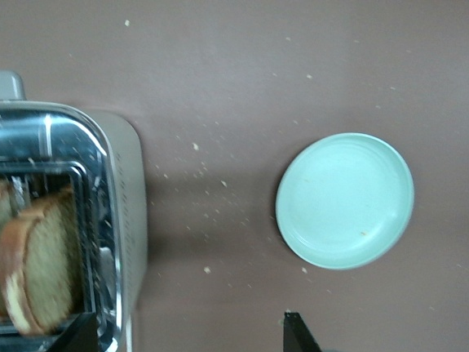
The planar move that aligns the end effector with the toaster located at <48, 147> is 4.7 inches left and 3.8 inches up.
To line the gripper up with the mint-green plate located at <345, 198>, it needs to move 8.2 inches right.
Relative to the camera, the toaster located at <48, 147> sits at a depth of 9.9 inches.
Along where the gripper points, the separation between its tips and the mint-green plate located at <345, 198> is 12.1 inches.
